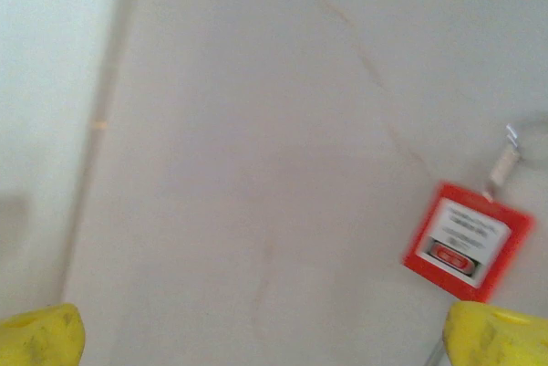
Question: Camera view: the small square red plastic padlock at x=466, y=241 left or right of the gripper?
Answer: right

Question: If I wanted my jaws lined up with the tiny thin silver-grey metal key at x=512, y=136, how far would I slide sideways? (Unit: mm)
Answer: right: 117 millimeters

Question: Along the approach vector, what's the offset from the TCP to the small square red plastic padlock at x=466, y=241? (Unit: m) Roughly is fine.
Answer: 0.06 meters

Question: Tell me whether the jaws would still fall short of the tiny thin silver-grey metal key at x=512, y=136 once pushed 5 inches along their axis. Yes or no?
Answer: no

